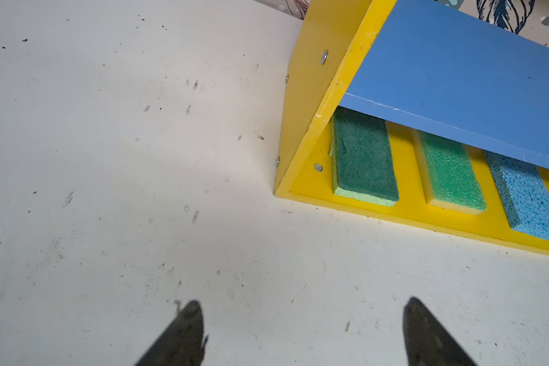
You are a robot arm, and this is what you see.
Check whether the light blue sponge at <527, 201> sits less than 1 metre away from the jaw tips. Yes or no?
yes
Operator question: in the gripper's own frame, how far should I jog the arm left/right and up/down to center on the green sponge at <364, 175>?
right by 0.065 metres, then down by 0.084 metres
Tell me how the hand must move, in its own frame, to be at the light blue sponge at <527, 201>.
right by 0.286 metres, then down by 0.147 metres, then forward by 0.243 metres
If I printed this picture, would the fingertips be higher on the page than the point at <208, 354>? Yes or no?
yes
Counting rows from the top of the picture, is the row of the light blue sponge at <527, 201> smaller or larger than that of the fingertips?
smaller
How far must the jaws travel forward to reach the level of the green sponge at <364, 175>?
0.202 metres
